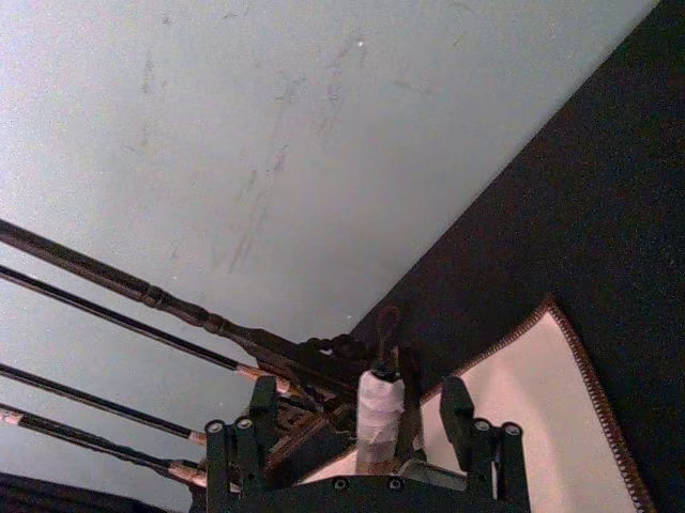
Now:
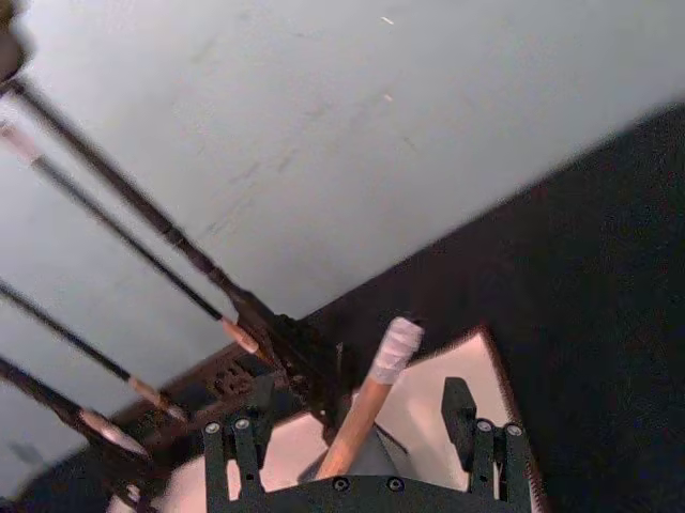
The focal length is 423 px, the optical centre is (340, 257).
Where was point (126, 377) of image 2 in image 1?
[188, 434]
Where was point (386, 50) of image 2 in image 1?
out of view
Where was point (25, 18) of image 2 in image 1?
out of view
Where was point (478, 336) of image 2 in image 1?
[548, 315]
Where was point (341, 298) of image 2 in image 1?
[400, 284]
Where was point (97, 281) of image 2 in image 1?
[167, 328]
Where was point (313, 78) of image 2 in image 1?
[268, 57]
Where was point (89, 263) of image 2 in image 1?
[152, 314]
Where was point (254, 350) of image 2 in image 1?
[285, 389]
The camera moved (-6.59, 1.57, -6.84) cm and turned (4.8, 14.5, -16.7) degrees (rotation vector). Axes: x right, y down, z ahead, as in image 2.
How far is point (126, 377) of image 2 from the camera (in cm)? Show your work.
Same point in image 1: (188, 434)
Lens distortion: small
Without the rotation = (188, 434) rotated by (-4.8, -14.5, 16.7) degrees = (-19, 429)
Shift in x = -19 − 126 = -145 px
Pixels from centre = -19 − 340 = -359 px
Depth = (focal length × move right − pixels from centre × move ahead) / shift = (423 × (-6.59) − (-359) × (-6.84)) / (-145) = (-2787.57 − 2455.56) / (-145) = -5243.13 / (-145) = 36.2 cm
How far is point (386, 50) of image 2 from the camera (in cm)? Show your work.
Same point in image 1: out of view, so can't triangulate
Estimated depth ≈ 36.1 cm
